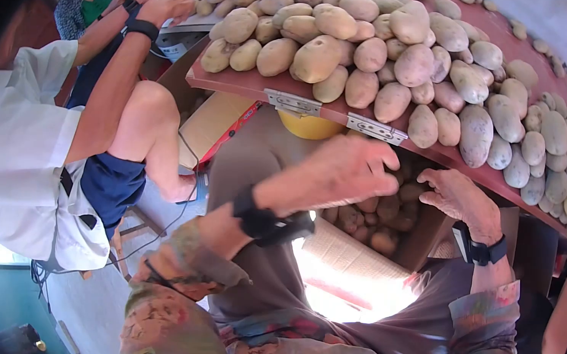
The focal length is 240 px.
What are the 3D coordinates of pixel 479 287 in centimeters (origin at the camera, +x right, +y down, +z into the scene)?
(26.3, 14.8, 20.9)

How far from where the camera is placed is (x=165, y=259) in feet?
0.689

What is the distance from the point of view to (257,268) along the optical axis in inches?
12.15

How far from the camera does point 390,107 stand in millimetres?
320

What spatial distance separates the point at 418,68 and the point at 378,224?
18.89 inches

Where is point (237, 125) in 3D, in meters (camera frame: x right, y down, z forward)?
(-0.165, -0.184, 0.815)

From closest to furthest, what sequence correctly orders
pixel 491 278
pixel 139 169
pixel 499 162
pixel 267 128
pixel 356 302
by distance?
pixel 491 278 < pixel 499 162 < pixel 139 169 < pixel 356 302 < pixel 267 128

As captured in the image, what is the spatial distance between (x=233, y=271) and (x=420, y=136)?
31.9cm

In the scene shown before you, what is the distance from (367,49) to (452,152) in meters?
0.227

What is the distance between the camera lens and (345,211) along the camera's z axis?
600 millimetres

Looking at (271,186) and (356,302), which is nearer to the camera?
(271,186)

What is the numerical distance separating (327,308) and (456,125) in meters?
0.611

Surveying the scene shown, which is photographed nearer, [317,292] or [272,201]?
[272,201]

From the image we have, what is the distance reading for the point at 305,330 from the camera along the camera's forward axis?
0.293 m

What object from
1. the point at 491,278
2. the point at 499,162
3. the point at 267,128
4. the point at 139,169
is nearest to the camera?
the point at 491,278

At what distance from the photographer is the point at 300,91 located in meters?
0.381

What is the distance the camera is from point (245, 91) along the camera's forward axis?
1.347 feet

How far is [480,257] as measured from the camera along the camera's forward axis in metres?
0.213

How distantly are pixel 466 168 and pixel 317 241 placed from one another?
13.92 inches

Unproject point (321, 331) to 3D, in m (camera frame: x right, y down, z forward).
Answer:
(0.050, 0.229, 0.291)

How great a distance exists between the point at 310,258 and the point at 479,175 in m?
0.549

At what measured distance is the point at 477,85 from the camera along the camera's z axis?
254mm
